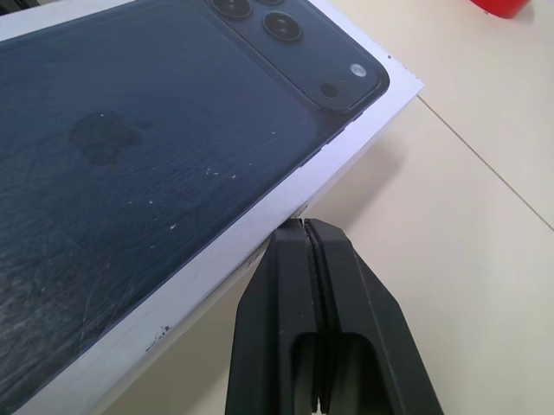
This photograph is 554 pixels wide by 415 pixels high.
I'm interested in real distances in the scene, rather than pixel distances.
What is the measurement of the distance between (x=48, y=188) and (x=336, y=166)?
7.9 cm

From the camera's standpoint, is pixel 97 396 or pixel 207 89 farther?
pixel 207 89

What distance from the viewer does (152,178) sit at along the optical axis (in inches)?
3.57

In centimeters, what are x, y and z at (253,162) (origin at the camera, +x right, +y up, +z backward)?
(-0.6, 1.3, -10.1)

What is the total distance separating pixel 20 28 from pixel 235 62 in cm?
6.6

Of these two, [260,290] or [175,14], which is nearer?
[260,290]

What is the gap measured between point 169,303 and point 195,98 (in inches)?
2.45

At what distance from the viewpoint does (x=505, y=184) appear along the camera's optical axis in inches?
9.07

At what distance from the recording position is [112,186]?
3.43 inches

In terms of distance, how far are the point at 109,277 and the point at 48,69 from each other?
0.212 feet

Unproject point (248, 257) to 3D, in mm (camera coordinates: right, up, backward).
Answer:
(-6, -13, -91)

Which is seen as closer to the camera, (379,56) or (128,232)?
(128,232)

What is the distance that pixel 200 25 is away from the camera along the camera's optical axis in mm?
121

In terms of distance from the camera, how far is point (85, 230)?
3.18 inches

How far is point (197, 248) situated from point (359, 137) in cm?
6.8

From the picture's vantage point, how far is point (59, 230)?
0.259 ft

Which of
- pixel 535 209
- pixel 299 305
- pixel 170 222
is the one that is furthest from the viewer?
pixel 535 209

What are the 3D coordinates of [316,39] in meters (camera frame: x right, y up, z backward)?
(0.018, 0.068, -0.137)

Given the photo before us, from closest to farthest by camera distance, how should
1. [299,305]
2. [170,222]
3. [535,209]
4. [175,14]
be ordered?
[299,305]
[170,222]
[175,14]
[535,209]

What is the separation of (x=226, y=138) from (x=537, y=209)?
23.7 cm

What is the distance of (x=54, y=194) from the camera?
0.08 metres

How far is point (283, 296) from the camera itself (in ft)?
0.21

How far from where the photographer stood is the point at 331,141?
0.369 ft
